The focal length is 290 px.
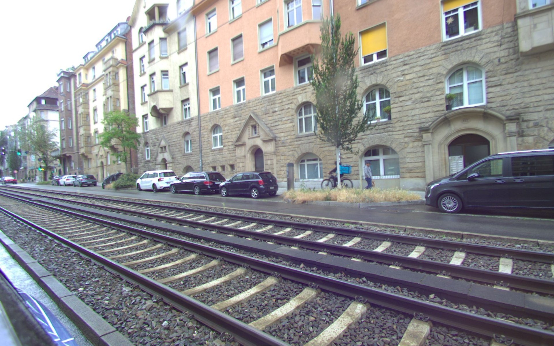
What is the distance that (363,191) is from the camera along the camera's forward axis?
43.3 ft

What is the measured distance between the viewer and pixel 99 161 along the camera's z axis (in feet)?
140

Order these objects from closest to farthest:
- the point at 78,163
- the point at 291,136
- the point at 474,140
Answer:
the point at 474,140 → the point at 291,136 → the point at 78,163

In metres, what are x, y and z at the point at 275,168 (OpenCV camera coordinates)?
(0.24, -0.23, 20.34)

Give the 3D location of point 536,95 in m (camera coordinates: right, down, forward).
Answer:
(10.49, -2.96, 11.45)

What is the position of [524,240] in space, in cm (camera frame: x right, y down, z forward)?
(715, 188, 819)

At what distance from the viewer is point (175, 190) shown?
2027 centimetres

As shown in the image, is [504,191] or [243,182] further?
[243,182]

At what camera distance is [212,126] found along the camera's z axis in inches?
983

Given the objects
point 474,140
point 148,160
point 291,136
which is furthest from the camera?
point 148,160

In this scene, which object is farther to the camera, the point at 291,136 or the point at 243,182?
the point at 291,136

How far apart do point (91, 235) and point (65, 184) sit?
124ft

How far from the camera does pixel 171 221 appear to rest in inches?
355

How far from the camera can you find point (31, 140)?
158ft

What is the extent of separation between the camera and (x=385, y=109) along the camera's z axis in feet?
50.3

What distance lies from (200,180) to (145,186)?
732 centimetres

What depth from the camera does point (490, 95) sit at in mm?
12388

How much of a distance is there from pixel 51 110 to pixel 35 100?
4794 mm

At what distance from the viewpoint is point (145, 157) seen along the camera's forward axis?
33911 mm

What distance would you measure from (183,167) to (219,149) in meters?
5.80

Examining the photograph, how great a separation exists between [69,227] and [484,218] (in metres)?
12.7

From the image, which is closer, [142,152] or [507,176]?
[507,176]

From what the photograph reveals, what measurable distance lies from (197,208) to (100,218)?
3.44 m
